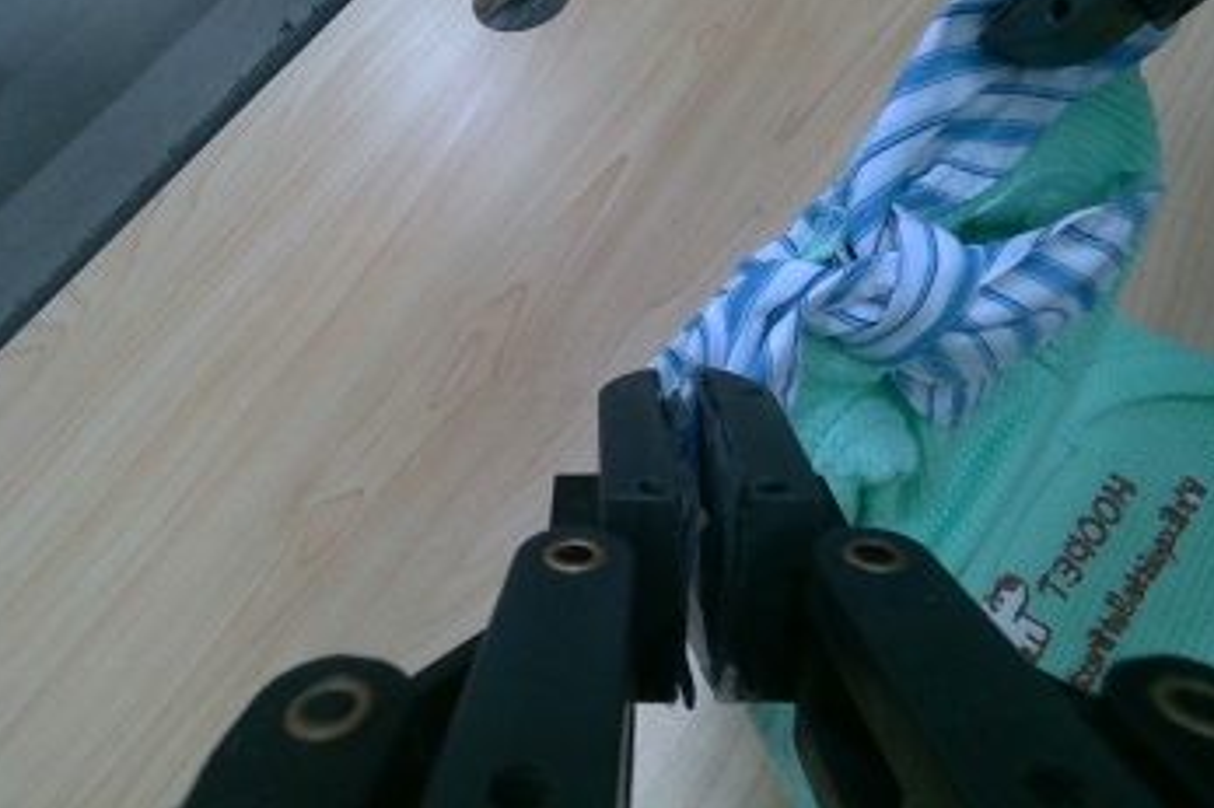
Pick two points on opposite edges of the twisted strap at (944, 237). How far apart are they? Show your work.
True size ~ 4.0 cm
Endpoints: (851, 161), (1059, 331)
Size in the image = sqrt((1059 - 851)**2 + (331 - 161)**2) = 269 px
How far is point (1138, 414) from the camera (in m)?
0.229
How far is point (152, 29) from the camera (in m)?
1.217
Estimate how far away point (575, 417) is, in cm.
26.7
